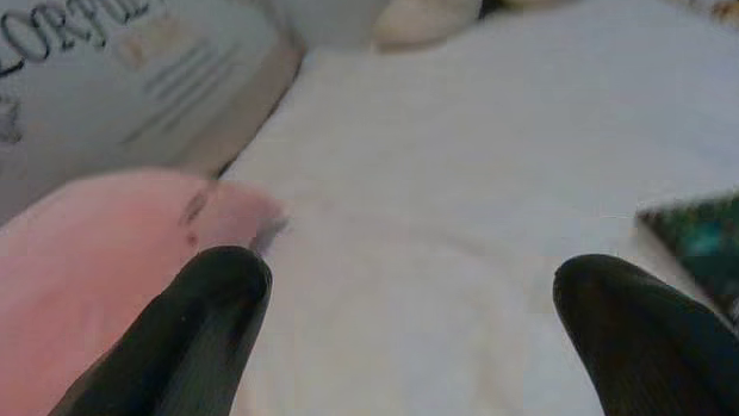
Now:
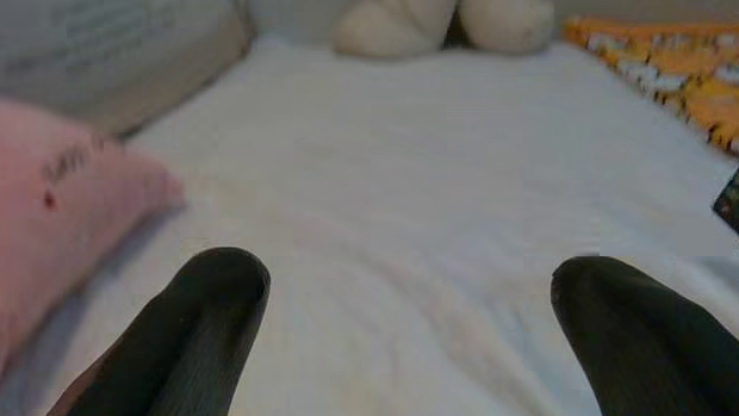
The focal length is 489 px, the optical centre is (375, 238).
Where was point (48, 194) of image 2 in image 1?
[189, 235]
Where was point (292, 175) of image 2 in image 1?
[369, 175]
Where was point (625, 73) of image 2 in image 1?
out of view
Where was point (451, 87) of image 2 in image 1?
[497, 56]
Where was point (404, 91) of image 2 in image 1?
[453, 71]
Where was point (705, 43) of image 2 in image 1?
out of view
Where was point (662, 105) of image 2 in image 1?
[722, 18]
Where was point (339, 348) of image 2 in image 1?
[444, 314]
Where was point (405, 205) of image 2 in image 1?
[476, 179]
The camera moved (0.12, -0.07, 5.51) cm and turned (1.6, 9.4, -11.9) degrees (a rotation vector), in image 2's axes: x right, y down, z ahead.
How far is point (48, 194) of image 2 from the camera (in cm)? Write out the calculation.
Same point in image 1: (189, 235)
Lens distortion: small
With the camera's turn undone = (189, 235) rotated by (-1.6, -9.4, 11.9) degrees = (95, 199)
Parallax in x = 95 - 48 = 47 px
Pixels from centre = 95 - 375 = -280 px
Depth = (focal length · move right - pixels from centre · move ahead) / parallax = (489 · 0.12 - (-280) · 5.51) / 47 = (58.68 - (-1542.8)) / 47 = 1601.48 / 47 = 34.1 cm
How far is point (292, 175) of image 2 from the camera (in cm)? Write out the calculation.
Same point in image 1: (369, 175)
Lens distortion: small
With the camera's turn undone = (369, 175) rotated by (-1.6, -9.4, 11.9) degrees = (301, 180)
Parallax in x = 301 - 292 = 9 px, too small to triangulate
Depth ≈ 57.0 cm
